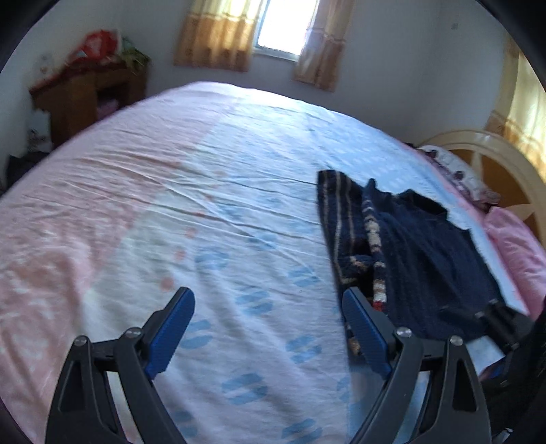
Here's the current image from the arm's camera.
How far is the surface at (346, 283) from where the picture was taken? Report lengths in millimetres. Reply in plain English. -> Approximately 187 millimetres.
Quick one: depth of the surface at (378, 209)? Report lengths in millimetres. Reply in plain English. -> Roughly 287 millimetres from the viewpoint.
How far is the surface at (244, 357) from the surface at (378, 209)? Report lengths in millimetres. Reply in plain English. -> About 273 millimetres.
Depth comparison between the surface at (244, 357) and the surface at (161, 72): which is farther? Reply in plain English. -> The more distant is the surface at (161, 72).
